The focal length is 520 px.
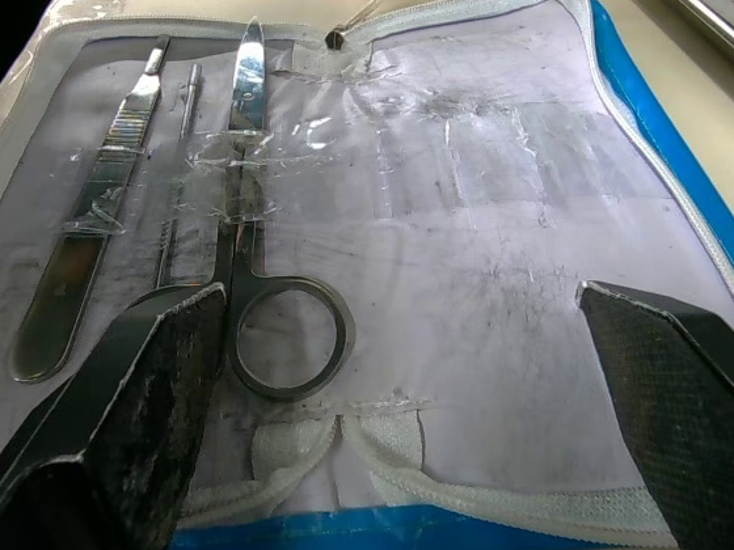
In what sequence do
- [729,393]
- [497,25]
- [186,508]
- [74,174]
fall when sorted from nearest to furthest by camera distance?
[729,393] < [186,508] < [74,174] < [497,25]

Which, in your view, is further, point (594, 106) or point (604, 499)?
point (594, 106)

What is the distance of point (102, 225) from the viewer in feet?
0.384

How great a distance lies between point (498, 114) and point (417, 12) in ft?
0.207

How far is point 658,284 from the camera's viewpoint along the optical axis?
0.356 ft

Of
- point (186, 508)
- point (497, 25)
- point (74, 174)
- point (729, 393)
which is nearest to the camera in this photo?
point (729, 393)

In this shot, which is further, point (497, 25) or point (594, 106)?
point (497, 25)

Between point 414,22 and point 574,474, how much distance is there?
154 millimetres

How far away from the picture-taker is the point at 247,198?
0.403 ft

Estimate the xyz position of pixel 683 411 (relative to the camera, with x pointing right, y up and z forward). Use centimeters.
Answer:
(4.2, -1.8, 7.0)

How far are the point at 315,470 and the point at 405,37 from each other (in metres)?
0.147

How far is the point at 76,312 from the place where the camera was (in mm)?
102

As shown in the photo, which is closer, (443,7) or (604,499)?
(604,499)

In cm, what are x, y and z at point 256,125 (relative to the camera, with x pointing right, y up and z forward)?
(-3.0, 4.1, 14.0)

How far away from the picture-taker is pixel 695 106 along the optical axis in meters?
0.150

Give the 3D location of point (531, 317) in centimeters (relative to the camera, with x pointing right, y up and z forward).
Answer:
(3.3, -0.9, 10.6)

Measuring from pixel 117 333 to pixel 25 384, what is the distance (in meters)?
0.042

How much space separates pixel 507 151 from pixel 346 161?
4.2cm

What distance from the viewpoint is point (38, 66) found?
14.8 centimetres

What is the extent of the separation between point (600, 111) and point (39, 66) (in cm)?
16.5

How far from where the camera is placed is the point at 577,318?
0.345 feet

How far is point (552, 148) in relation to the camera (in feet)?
0.447

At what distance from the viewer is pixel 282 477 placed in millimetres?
85
